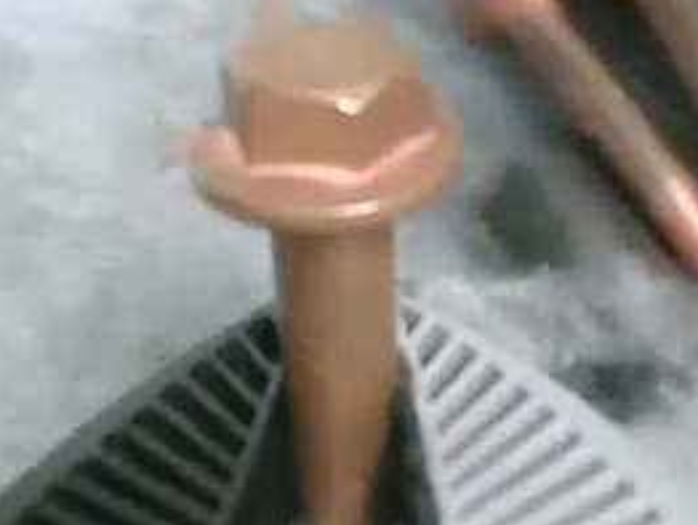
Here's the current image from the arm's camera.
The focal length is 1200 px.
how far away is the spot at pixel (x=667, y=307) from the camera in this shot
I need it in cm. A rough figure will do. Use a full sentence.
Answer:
Relative to the camera, the spot at pixel (x=667, y=307) sits at a depth of 15 cm.
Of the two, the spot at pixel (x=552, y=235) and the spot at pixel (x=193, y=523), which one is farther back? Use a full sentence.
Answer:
Measured from the camera, the farther of the spot at pixel (x=552, y=235) and the spot at pixel (x=193, y=523) is the spot at pixel (x=552, y=235).
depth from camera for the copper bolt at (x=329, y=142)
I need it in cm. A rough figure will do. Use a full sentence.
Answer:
In camera coordinates, the copper bolt at (x=329, y=142) has a depth of 10 cm.
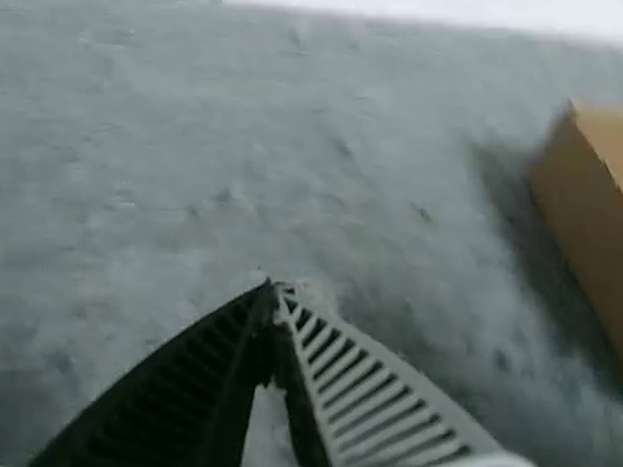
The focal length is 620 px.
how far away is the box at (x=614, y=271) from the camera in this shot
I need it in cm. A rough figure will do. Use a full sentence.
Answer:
Relative to the camera, the box at (x=614, y=271) sits at a depth of 26 cm.
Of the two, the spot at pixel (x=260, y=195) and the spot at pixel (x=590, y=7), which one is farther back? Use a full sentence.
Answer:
Measured from the camera, the farther of the spot at pixel (x=260, y=195) and the spot at pixel (x=590, y=7) is the spot at pixel (x=590, y=7).
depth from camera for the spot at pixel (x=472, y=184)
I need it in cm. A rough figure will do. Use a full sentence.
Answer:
In camera coordinates, the spot at pixel (x=472, y=184) has a depth of 32 cm.
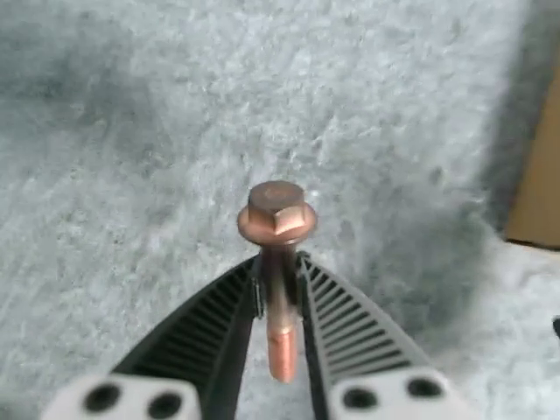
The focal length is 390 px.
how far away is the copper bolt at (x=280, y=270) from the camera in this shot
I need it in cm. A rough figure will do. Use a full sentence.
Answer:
Relative to the camera, the copper bolt at (x=280, y=270) sits at a depth of 12 cm.
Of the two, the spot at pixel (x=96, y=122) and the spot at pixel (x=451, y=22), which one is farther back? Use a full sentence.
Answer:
Measured from the camera, the farther of the spot at pixel (x=96, y=122) and the spot at pixel (x=451, y=22) is the spot at pixel (x=451, y=22).
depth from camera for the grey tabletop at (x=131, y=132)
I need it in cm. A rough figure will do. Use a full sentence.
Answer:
In camera coordinates, the grey tabletop at (x=131, y=132) has a depth of 19 cm.
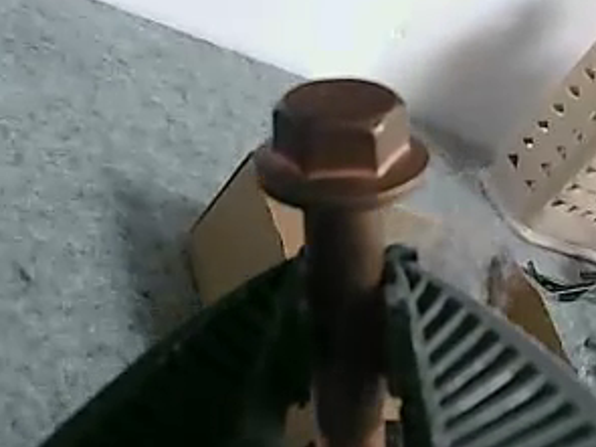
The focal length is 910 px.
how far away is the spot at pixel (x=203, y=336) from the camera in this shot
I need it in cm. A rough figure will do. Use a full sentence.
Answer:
Relative to the camera, the spot at pixel (x=203, y=336) sits at a depth of 11 cm.
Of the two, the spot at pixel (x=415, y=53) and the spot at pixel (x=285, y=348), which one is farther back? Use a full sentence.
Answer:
Measured from the camera, the farther of the spot at pixel (x=415, y=53) and the spot at pixel (x=285, y=348) is the spot at pixel (x=415, y=53).
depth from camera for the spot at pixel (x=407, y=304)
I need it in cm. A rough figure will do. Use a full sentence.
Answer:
In camera coordinates, the spot at pixel (x=407, y=304) has a depth of 11 cm.
